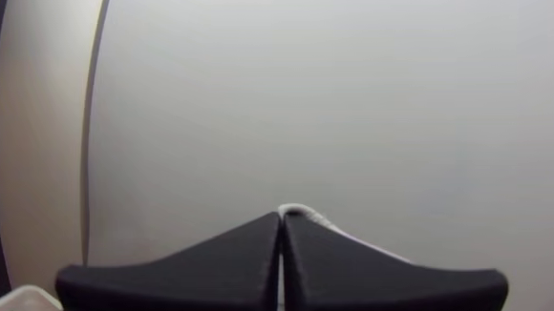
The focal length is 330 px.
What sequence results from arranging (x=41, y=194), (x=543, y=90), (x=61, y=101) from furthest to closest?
(x=41, y=194), (x=61, y=101), (x=543, y=90)

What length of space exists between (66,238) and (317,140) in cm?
84.3

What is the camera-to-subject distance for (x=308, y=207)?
68.6cm

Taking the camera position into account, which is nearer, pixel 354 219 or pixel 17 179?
pixel 354 219

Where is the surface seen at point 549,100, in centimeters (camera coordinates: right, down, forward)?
(59.7, -10.9, 53.1)

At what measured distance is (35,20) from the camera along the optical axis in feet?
2.59

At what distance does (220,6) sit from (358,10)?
0.30 meters

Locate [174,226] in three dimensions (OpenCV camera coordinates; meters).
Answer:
(-0.248, 0.175, 0.762)

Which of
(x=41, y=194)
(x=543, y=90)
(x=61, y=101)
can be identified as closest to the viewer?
(x=543, y=90)

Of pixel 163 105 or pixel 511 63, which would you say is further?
pixel 163 105

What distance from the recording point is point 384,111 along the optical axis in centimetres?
62.2

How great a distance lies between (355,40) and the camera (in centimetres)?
61.4

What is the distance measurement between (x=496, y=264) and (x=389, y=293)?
78.9 cm

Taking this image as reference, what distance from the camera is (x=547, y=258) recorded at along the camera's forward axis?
0.58m

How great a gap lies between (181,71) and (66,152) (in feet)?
1.47

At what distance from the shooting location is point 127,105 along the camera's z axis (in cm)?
74.9

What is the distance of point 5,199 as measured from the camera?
956 millimetres

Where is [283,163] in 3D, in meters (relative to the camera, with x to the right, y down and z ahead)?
(0.013, 0.017, 0.684)

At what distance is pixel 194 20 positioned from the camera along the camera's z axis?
68.1 centimetres

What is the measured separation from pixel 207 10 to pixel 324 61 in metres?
0.28

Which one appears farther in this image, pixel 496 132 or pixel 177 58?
pixel 177 58

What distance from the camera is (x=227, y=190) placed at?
2.359 feet

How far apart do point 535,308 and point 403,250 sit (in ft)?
1.52
